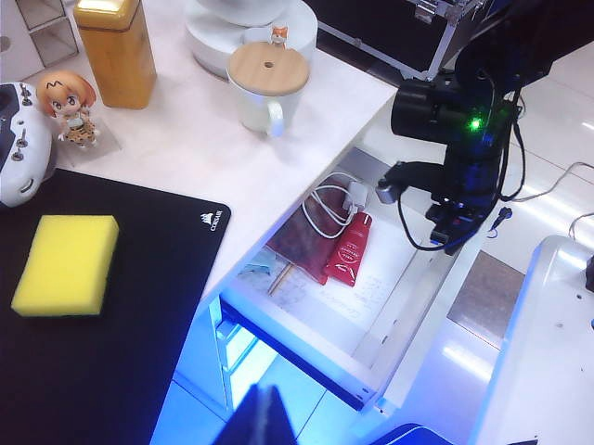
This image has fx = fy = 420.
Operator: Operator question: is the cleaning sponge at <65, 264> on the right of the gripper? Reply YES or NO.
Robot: NO
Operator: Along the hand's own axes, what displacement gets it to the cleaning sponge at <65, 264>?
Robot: left 21.7 centimetres, down 14.6 centimetres, forward 26.1 centimetres
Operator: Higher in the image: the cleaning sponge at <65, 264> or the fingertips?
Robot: the cleaning sponge at <65, 264>
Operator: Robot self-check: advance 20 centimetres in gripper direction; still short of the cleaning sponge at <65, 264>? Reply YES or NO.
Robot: YES
